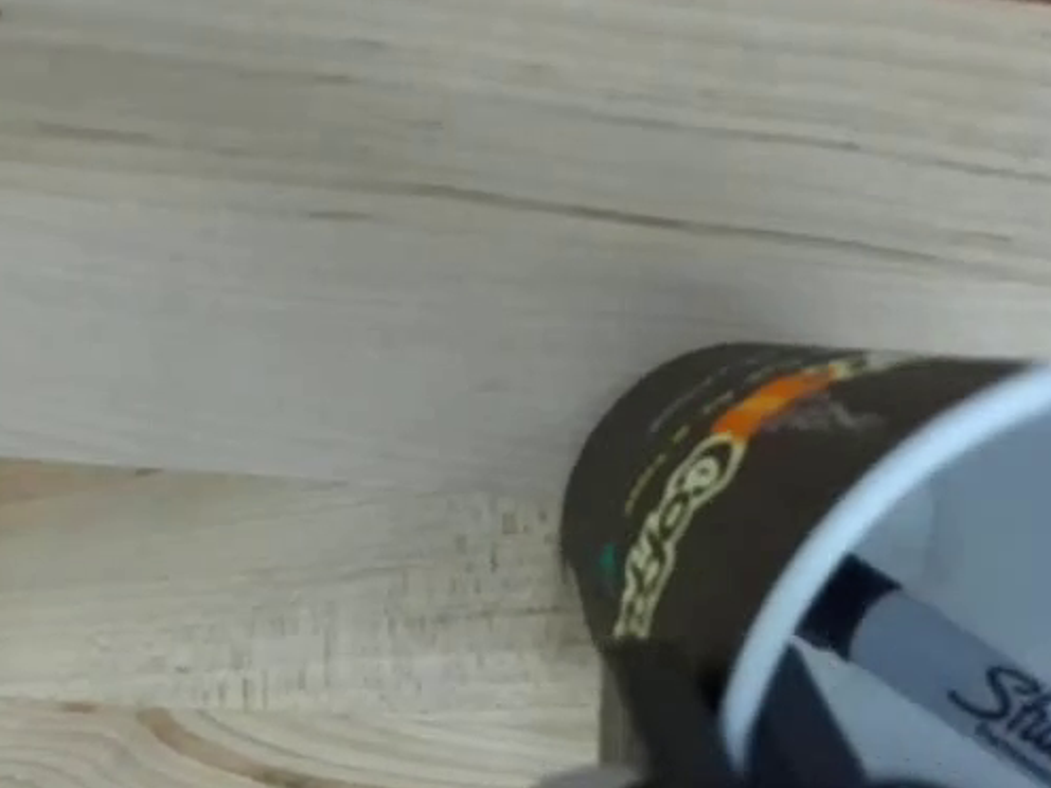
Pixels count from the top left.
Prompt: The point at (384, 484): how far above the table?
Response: It's 0.0 centimeters up.

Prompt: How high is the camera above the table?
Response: The camera is at 24.7 centimeters.

